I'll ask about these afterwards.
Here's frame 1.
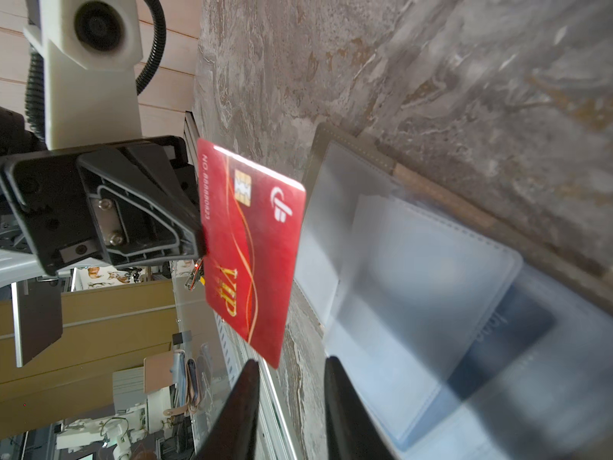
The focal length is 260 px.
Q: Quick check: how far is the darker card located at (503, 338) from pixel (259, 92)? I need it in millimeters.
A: 241
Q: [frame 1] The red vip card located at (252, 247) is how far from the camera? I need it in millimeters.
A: 98
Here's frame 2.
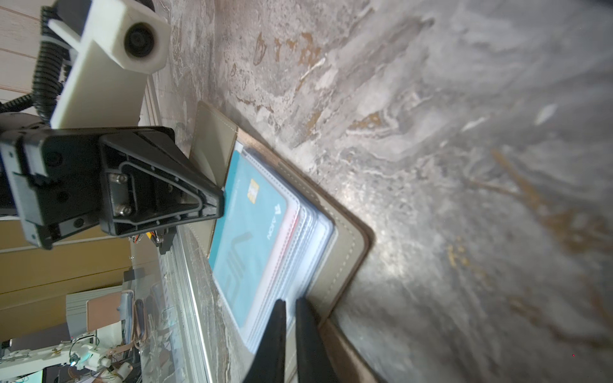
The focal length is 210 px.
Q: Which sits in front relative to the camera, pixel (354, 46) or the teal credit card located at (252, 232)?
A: pixel (354, 46)
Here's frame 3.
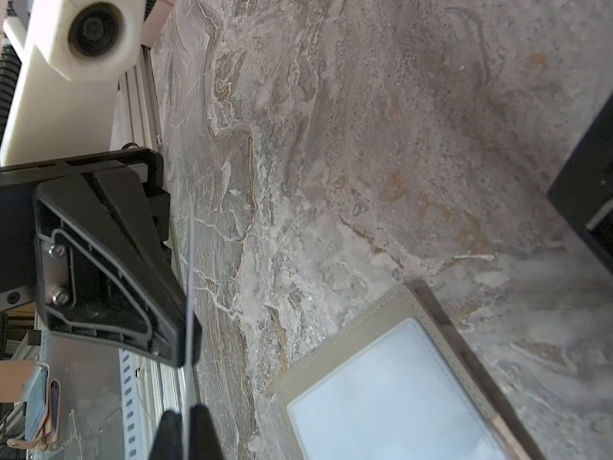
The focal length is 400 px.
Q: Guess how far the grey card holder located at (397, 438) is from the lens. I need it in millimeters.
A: 203
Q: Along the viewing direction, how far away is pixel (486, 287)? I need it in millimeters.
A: 199
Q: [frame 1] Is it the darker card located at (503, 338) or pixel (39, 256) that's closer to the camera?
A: darker card located at (503, 338)
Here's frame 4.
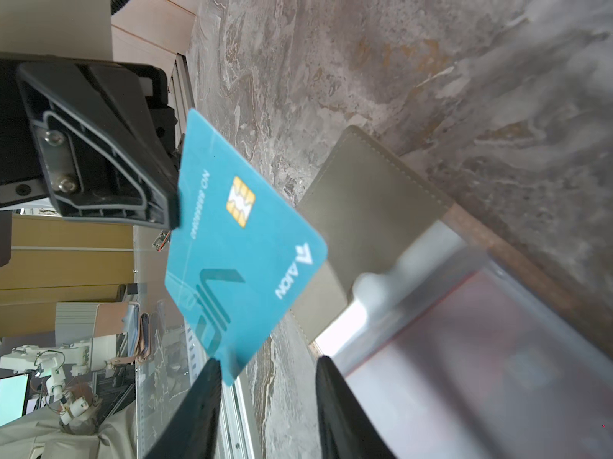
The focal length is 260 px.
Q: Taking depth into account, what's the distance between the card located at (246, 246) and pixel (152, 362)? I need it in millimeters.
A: 546
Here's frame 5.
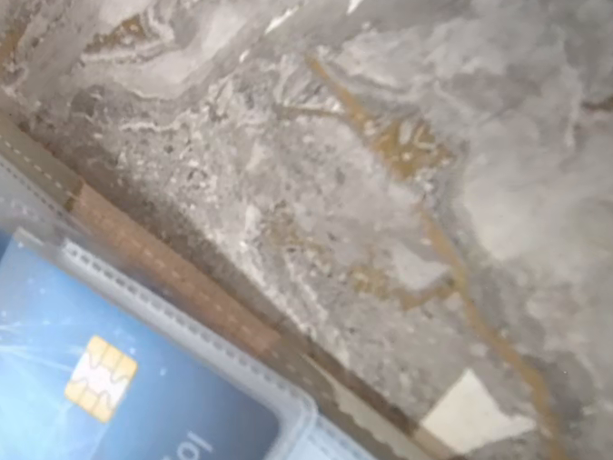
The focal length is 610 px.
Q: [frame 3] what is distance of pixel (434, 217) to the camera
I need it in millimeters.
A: 216
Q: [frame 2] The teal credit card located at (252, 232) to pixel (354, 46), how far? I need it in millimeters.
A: 93
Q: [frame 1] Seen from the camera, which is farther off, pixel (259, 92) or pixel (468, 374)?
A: pixel (259, 92)
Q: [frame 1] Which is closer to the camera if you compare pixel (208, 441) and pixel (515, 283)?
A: pixel (208, 441)
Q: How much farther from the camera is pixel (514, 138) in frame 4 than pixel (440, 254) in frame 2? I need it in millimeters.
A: 42
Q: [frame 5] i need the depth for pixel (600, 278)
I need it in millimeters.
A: 92
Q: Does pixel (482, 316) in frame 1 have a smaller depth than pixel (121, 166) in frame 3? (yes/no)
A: yes
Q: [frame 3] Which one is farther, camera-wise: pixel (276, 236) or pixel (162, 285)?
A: pixel (276, 236)
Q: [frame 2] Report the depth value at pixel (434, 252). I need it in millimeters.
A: 62
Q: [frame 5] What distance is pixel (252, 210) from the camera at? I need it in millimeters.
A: 102
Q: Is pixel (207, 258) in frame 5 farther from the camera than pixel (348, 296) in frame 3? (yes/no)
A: no
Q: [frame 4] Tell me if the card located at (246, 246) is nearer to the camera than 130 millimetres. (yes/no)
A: yes
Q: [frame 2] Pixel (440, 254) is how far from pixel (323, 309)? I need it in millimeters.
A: 49
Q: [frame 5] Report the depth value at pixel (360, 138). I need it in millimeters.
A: 100
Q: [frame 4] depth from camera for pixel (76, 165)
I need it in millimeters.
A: 100
